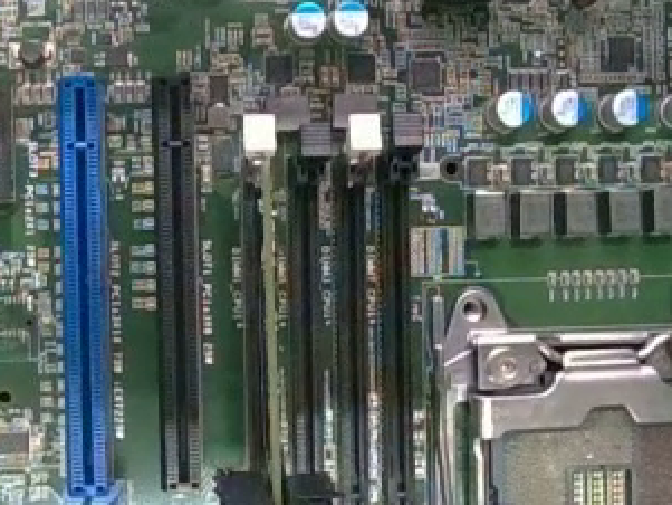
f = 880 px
- Tell me the distance between the camera and the surface at (552, 468). In cm, please.
- I'd say 21 centimeters.
- Tell me how far into the scene the surface at (309, 124) sits, measured from the camera. In cm, please.
- Maybe 18 centimeters.
- How far away from the viewer does the surface at (402, 291) sit in cm?
- It's 20 centimeters away.
- the depth at the surface at (34, 273) in cm?
- Somewhere near 19 centimeters.
- Quick one: depth of the surface at (21, 166) in cm?
- The camera is 19 centimeters from the surface at (21, 166).
- 9.7 centimeters — is the surface at (217, 103) closer than that to the camera? (Y/N)
- N
- Tell me the distance between the camera and the surface at (380, 126). In cm, please.
- The camera is 18 centimeters from the surface at (380, 126).
- What is the direct line distance between the surface at (217, 103) and the surface at (309, 124) in cm?
- ~3 centimeters
